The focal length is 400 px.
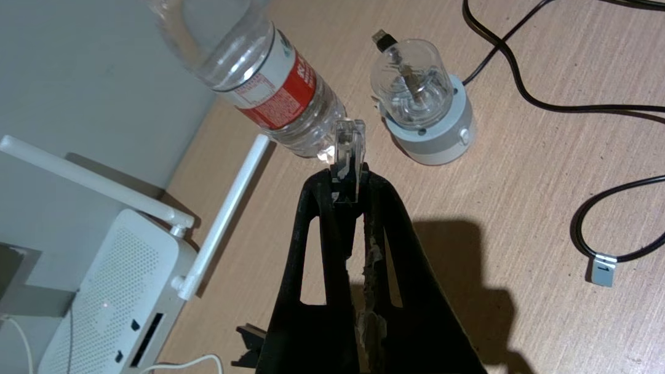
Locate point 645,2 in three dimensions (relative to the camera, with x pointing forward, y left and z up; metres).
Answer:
(0.283, -0.209, 0.124)

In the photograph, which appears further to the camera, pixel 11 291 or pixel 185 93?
pixel 185 93

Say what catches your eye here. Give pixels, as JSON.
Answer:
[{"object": "ethernet cable", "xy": [347, 152]}]

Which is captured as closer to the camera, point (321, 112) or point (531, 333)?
point (531, 333)

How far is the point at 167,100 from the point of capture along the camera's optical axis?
1.426ft

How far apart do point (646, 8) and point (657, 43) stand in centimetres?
3.0

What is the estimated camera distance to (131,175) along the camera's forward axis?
1.399 feet

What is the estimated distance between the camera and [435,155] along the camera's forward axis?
30.1 centimetres

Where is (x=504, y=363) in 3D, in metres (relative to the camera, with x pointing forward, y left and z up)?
(0.248, -0.106, -0.110)

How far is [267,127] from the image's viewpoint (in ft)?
1.07

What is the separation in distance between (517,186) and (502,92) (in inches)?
3.06

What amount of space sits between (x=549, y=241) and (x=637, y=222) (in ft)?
0.15

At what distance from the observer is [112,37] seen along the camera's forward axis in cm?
37.8

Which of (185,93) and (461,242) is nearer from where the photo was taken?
(461,242)

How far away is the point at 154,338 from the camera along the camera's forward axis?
376 mm

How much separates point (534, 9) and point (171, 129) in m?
0.37

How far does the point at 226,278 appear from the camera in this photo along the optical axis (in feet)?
1.27

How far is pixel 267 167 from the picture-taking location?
0.41 meters
